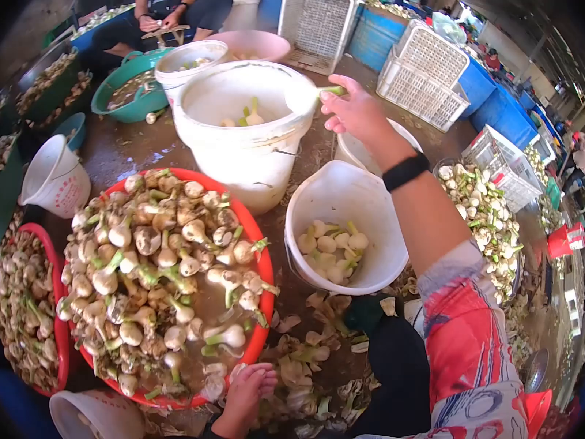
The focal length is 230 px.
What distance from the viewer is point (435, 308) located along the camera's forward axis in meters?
0.199

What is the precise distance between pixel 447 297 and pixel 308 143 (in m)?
0.781

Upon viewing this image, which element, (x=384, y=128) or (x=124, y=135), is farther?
(x=124, y=135)

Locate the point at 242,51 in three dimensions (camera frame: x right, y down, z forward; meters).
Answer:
(-0.297, -0.991, 1.034)

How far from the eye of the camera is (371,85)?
3.911 ft

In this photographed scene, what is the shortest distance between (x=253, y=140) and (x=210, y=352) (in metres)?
0.415

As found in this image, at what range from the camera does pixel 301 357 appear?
52.9cm

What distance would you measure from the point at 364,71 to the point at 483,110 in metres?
1.071

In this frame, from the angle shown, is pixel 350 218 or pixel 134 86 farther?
pixel 134 86

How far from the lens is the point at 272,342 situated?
1.812 feet

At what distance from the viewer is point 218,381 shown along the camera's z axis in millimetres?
339

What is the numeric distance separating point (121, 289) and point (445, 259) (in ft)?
1.933

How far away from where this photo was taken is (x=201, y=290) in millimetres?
432

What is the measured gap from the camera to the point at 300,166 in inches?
32.55

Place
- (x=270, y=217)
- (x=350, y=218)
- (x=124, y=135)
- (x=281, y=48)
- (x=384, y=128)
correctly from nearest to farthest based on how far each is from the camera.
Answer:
1. (x=384, y=128)
2. (x=350, y=218)
3. (x=270, y=217)
4. (x=124, y=135)
5. (x=281, y=48)

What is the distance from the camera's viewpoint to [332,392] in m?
0.515

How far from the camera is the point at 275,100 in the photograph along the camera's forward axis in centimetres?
62.8

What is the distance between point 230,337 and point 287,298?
0.890ft

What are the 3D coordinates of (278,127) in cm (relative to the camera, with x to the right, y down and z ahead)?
(-2.5, -16.5, 38.1)

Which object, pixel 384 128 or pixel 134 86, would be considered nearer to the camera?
pixel 384 128

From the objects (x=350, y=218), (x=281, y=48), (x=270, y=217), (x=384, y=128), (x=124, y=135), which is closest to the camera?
(x=384, y=128)

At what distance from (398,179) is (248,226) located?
340 mm

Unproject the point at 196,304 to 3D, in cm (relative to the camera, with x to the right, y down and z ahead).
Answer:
(-19.9, 17.5, 41.4)
